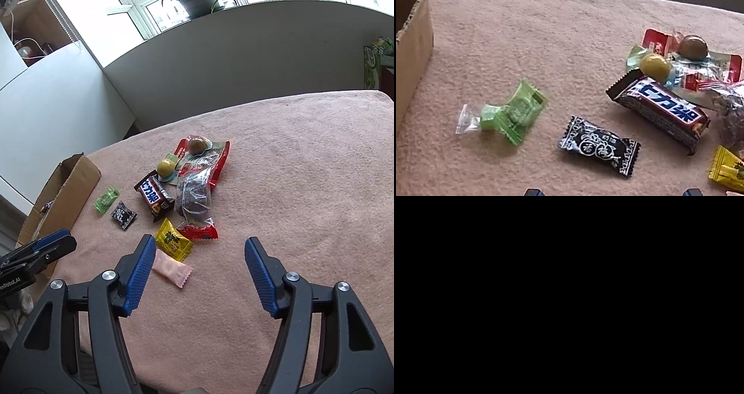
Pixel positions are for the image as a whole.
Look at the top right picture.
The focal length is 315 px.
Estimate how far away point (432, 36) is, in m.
0.220
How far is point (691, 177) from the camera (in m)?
0.213
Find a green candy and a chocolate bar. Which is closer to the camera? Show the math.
Green candy: pixel (512, 115), depth ≈ 19.6 cm
Chocolate bar: pixel (661, 110), depth ≈ 22.6 cm
Comparison: 19.6 < 22.6
Closer to the camera: green candy
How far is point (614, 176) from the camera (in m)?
0.200
